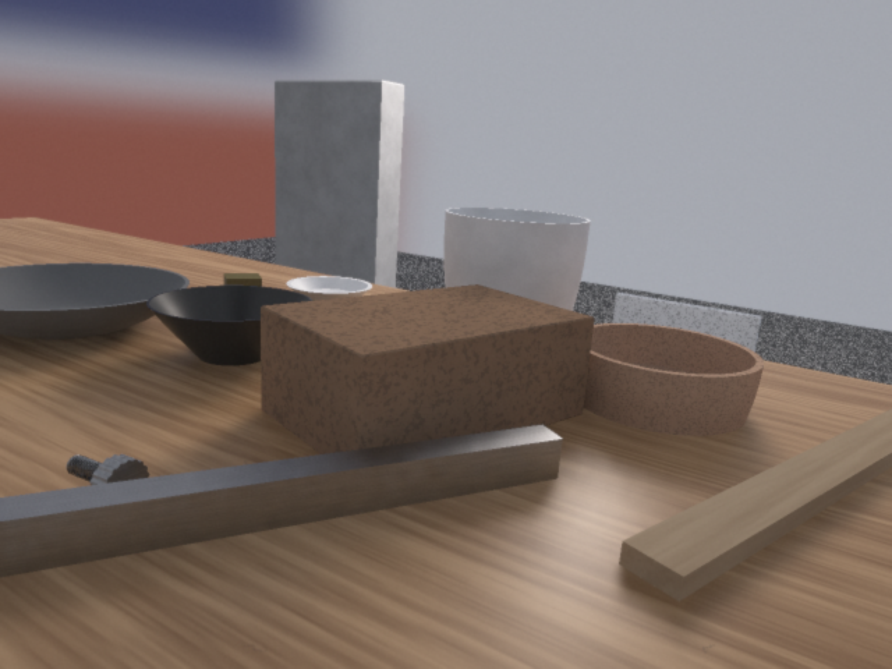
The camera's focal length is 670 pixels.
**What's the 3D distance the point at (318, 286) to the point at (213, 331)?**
251 mm

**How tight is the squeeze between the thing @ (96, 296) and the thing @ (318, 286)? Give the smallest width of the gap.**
94 mm

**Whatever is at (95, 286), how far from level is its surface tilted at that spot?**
37 degrees

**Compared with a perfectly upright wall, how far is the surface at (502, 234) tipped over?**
1 degree

